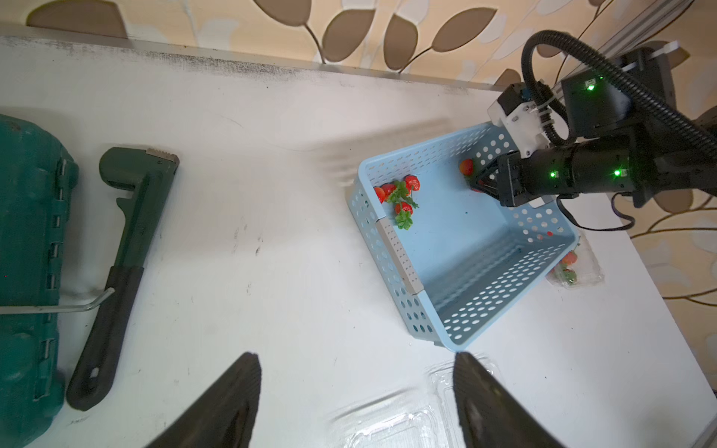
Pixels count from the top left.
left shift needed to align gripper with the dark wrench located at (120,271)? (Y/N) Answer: Y
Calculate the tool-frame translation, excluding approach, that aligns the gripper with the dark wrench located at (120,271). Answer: left 8.5 in and down 2.1 in
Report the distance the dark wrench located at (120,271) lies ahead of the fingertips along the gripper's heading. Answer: 4.8 in
